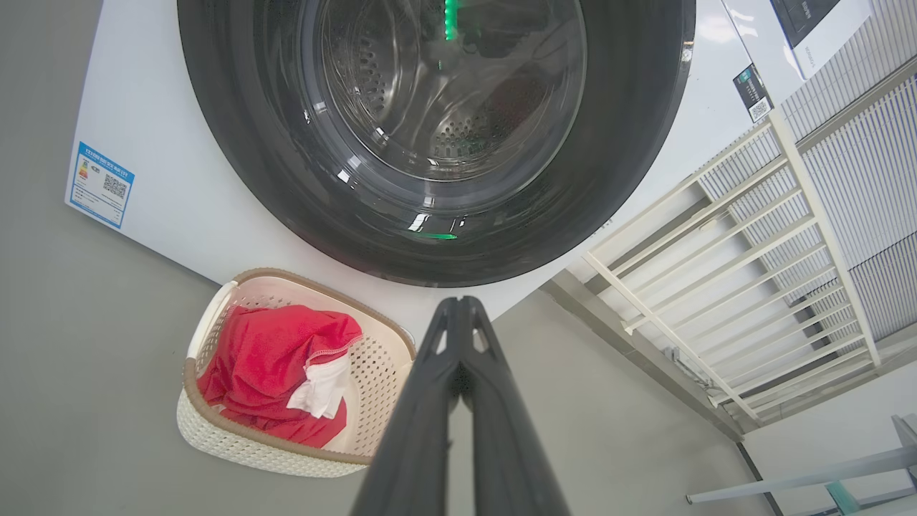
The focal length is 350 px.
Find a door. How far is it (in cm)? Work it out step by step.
Position in the image: (609, 180)
Endpoints: (218, 144), (663, 144)
Apparent size = 663 - 218 = 445 px
Physical size ≈ 47.5 cm
Distance from the camera = focal length * physical size / apparent size = 350 * 47.5 / 445 = 37.4 cm
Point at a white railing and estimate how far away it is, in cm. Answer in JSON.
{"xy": [748, 257], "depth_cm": 149.9}
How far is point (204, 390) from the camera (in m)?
0.40
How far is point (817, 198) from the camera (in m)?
1.30
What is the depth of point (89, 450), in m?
0.33
